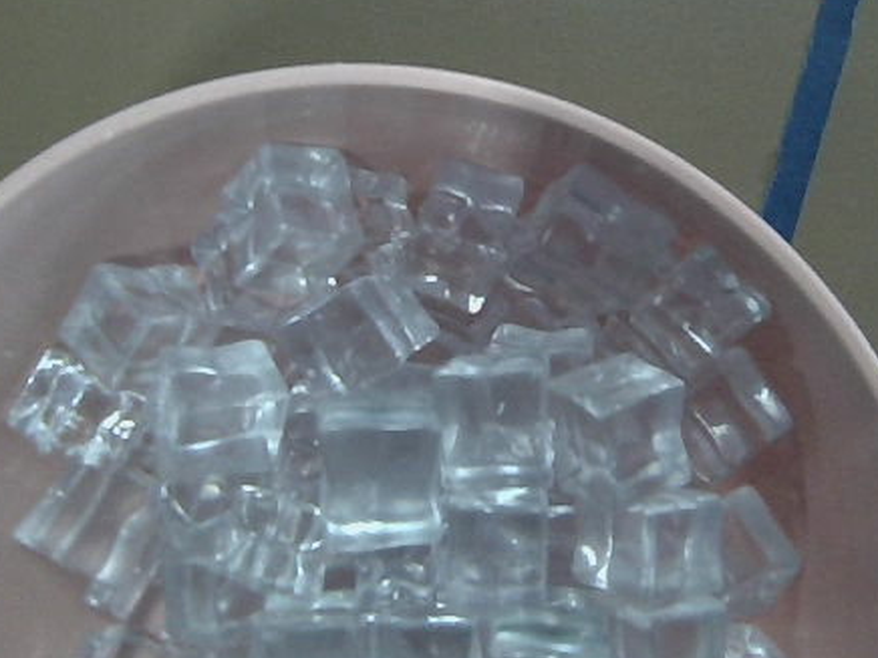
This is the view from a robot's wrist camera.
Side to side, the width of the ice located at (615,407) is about 1.0 in.
